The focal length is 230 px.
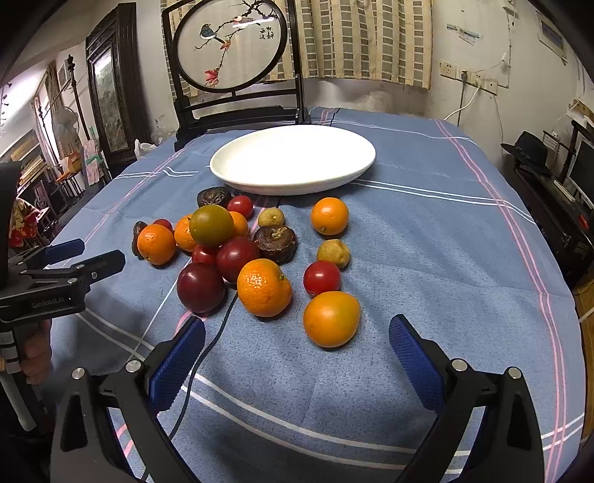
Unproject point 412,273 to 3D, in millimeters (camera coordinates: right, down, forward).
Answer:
(102, 18, 187)

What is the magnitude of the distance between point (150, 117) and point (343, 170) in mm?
1764

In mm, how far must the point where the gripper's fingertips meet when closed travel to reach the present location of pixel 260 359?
52

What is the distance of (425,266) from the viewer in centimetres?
19.1

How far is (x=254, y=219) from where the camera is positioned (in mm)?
264

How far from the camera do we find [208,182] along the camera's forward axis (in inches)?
13.24

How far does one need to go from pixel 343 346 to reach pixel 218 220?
13.9cm

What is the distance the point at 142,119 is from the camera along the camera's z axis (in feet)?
3.805

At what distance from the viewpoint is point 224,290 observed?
0.179 meters

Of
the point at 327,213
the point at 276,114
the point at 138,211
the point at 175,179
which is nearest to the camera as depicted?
the point at 327,213

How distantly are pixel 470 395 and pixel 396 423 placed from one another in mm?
88

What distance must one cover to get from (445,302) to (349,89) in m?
1.156

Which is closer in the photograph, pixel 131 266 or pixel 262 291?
pixel 262 291

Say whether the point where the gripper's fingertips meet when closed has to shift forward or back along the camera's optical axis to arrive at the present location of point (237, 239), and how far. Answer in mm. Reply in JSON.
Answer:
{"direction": "forward", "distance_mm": 57}

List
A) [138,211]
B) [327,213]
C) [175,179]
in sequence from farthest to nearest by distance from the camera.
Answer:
[175,179] > [138,211] > [327,213]

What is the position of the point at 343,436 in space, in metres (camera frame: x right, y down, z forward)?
(0.028, 0.114, 0.106)

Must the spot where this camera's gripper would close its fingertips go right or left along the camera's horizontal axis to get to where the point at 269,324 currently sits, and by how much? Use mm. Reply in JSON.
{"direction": "left", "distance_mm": 23}

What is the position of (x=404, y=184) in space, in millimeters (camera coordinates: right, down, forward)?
(154, -99, 295)

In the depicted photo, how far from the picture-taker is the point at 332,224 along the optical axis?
214 mm

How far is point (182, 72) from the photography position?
0.399 m

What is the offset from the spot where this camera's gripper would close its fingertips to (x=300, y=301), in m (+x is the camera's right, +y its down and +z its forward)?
(0.001, 0.003, 0.051)

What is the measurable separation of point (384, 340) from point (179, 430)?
0.164 m

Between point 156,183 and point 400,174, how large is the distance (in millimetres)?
436

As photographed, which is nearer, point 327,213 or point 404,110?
point 327,213

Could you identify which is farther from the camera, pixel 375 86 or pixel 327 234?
pixel 375 86

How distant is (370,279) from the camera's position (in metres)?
0.189

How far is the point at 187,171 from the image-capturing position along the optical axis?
0.392 metres
